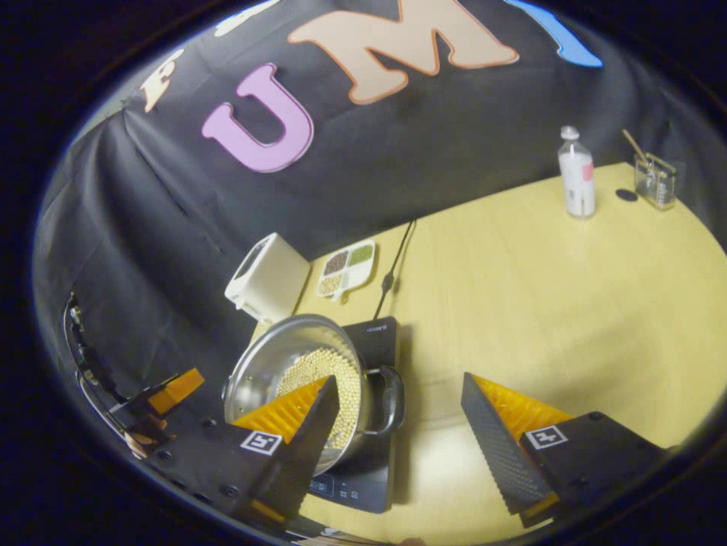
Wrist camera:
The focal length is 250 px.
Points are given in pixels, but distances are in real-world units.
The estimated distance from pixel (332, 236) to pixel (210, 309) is 55.5 centimeters.
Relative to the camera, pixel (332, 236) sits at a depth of 68.5 centimeters.
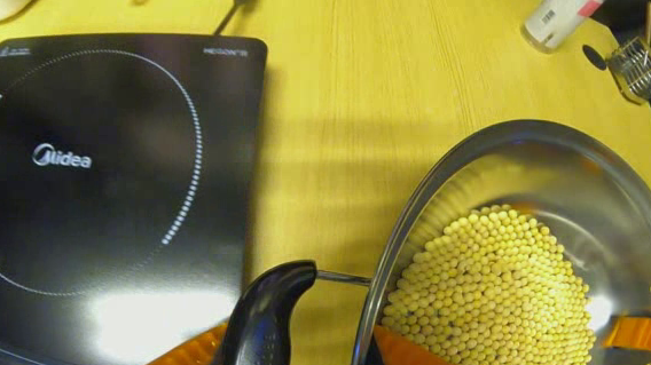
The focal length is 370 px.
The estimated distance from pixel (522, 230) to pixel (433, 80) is 20.8 centimeters.
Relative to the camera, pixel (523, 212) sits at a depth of 23.1 centimeters.
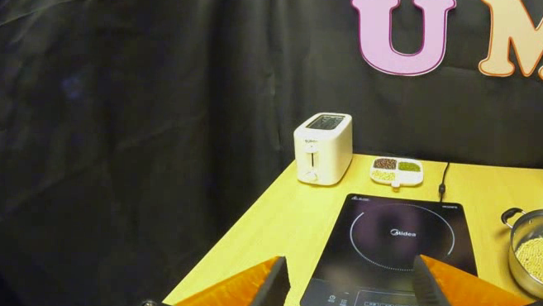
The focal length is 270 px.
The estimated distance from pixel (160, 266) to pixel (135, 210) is 19.9 centimeters.
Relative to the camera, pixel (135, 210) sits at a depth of 56.0 centimeters.
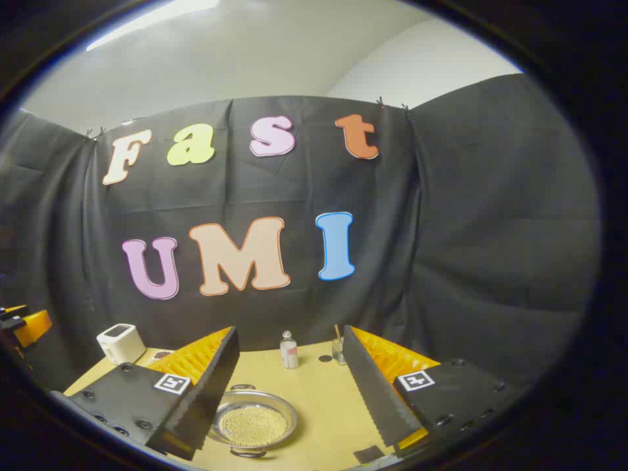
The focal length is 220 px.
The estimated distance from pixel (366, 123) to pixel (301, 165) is 46.7 centimeters.
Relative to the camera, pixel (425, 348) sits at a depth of 76.3 centimeters.
